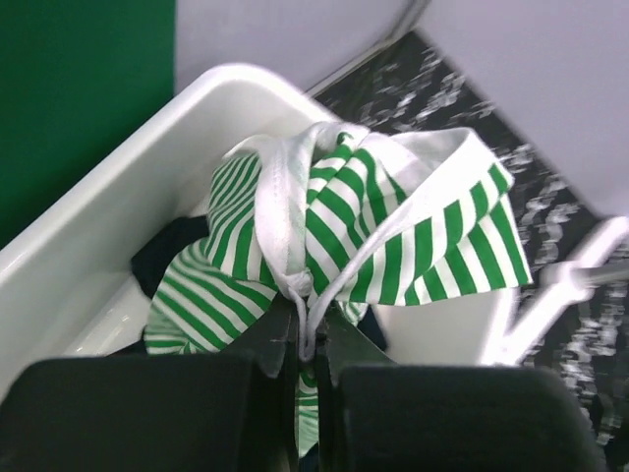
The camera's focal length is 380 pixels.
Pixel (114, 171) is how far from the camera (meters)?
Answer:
0.216 m
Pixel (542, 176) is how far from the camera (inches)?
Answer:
23.8 in
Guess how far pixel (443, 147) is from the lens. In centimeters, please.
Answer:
13.3 cm
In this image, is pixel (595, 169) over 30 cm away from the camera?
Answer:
Yes
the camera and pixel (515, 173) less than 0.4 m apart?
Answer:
No
